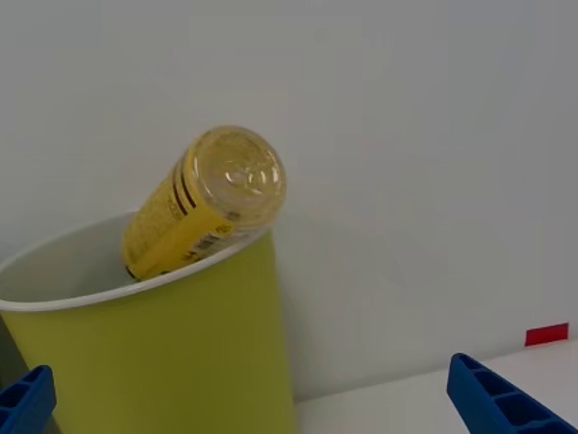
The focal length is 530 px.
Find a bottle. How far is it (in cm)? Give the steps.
Location: (220, 185)
Endpoints: (177, 162), (221, 247)
Size in pixels = sqrt((221 - 177)**2 + (247 - 162)**2) = 96 px
Actual size ~ 5.6 cm
Depth = focal length * actual size / size in pixels = 530 * 5.6 / 96 = 30.9 cm
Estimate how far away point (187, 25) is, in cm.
41.0
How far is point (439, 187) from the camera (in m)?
0.47
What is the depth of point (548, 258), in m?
0.50
